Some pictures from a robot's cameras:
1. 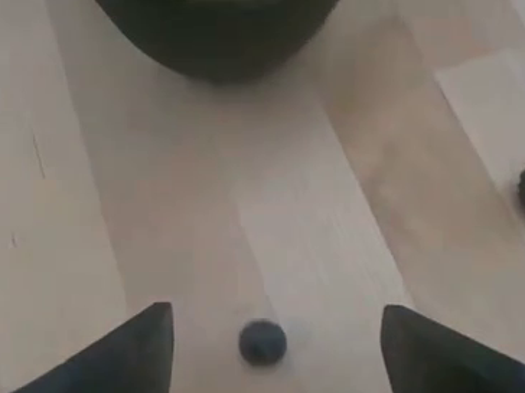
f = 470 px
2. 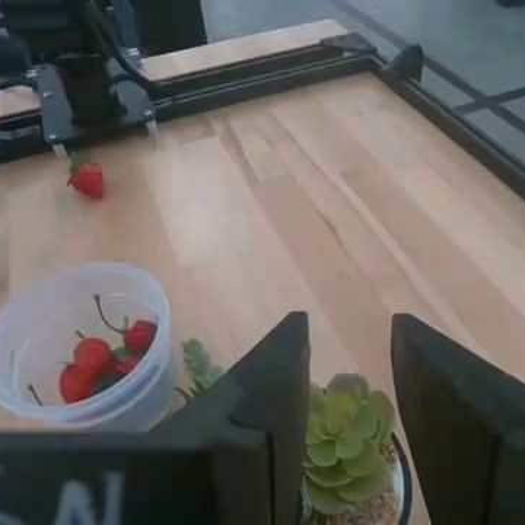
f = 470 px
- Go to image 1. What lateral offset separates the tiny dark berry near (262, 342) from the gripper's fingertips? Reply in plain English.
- Roughly 0.003m to the left for the tiny dark berry near (262, 342).
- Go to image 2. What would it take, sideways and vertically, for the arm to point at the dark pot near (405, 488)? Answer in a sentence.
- Translate 0.038m to the right and 0.135m down.
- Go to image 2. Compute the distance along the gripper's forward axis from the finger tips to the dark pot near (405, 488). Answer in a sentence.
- It's 0.087m.
